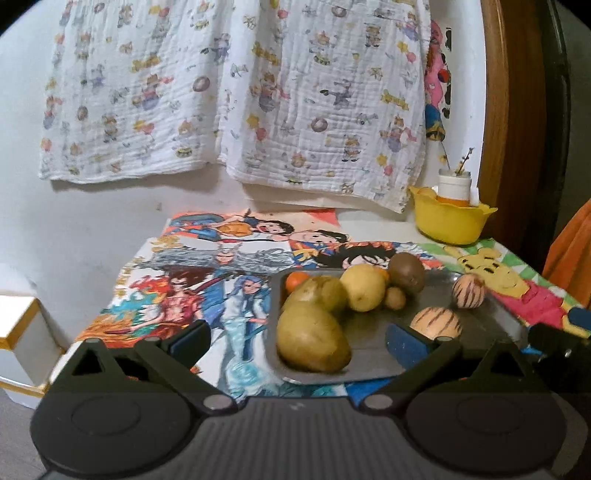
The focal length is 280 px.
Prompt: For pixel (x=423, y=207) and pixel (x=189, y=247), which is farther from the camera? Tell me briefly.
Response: Pixel (x=423, y=207), by depth.

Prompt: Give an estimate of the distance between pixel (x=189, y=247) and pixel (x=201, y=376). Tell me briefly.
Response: About 26.7 cm.

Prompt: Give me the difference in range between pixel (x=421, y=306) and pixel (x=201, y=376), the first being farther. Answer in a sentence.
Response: Depth difference is 11.7 cm.

